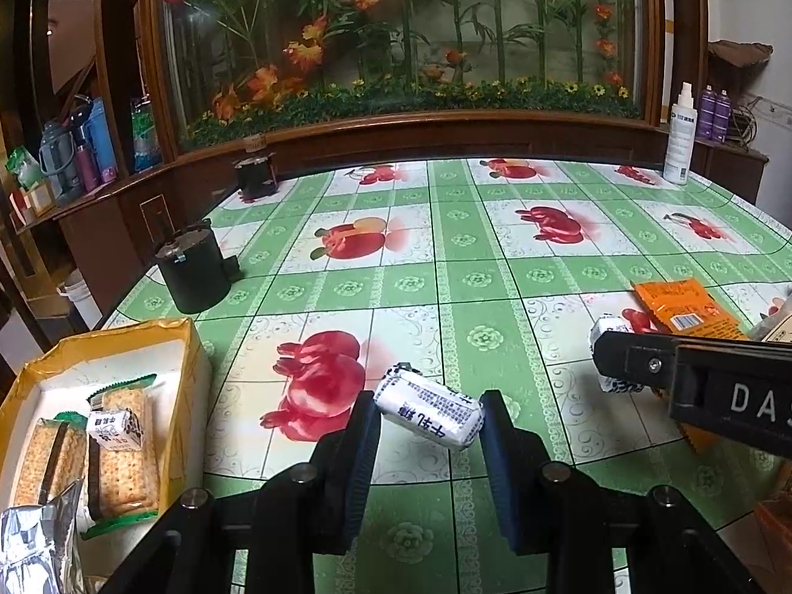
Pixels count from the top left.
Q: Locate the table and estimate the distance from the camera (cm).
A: (475,259), 32.0 centimetres
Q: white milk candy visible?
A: Yes.
